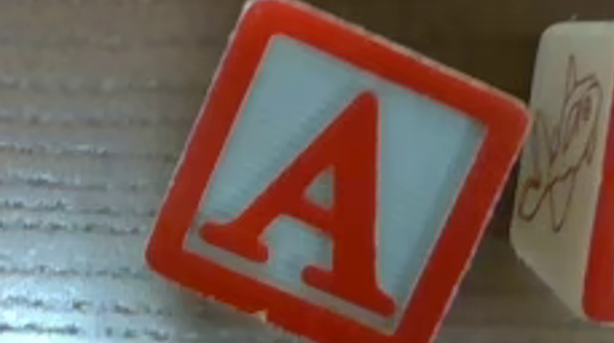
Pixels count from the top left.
the depth at the cube at (349, 151)?
1. 8.4 cm
2. 15.0 cm

1

Would you mind estimating how wide the cube at (349, 151) is?
1. 3.0 cm
2. 0.6 cm
3. 1.1 cm
4. 1.8 cm

1

